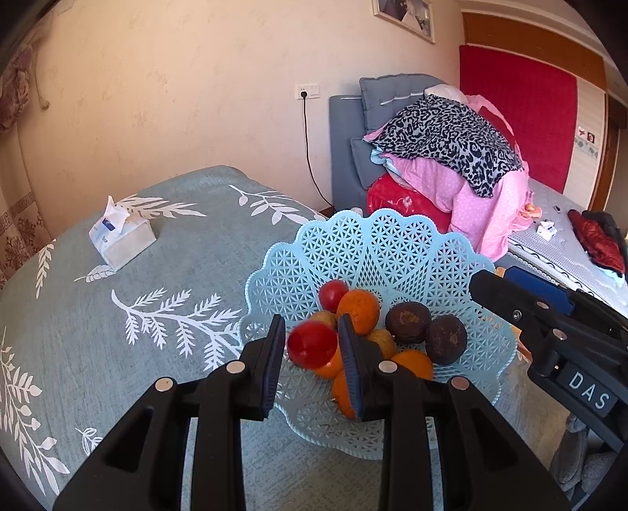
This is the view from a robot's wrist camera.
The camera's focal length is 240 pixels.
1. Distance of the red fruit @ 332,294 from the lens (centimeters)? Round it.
21
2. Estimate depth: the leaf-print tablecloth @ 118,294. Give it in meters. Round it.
0.25
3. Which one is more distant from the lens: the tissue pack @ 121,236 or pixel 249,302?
tissue pack @ 121,236
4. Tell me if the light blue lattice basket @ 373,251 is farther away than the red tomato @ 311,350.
Yes.
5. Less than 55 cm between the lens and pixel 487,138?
No.
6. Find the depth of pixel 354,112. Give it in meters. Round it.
1.32
